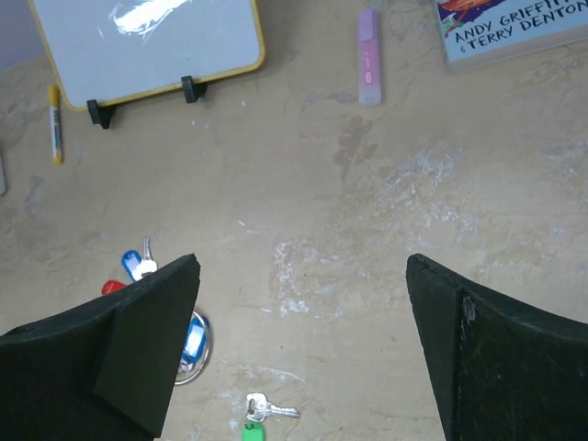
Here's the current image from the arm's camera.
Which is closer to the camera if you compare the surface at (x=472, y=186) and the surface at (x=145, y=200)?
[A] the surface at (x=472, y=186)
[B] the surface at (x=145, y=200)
[A]
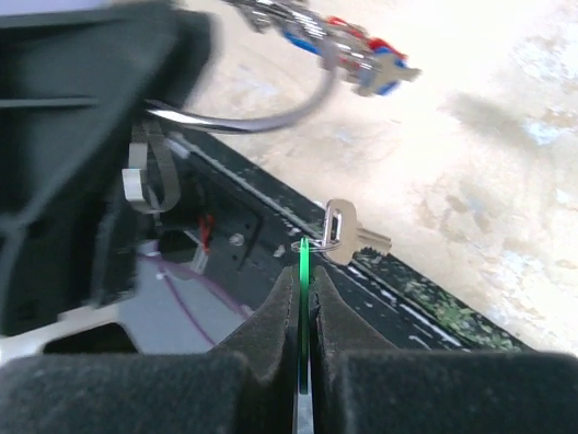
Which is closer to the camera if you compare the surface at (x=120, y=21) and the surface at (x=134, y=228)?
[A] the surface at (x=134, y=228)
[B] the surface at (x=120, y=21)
[B]
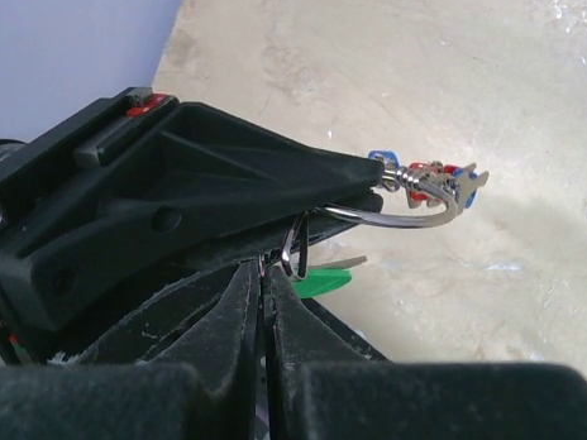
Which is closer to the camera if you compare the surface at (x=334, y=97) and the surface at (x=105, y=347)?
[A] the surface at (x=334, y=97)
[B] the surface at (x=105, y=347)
[B]
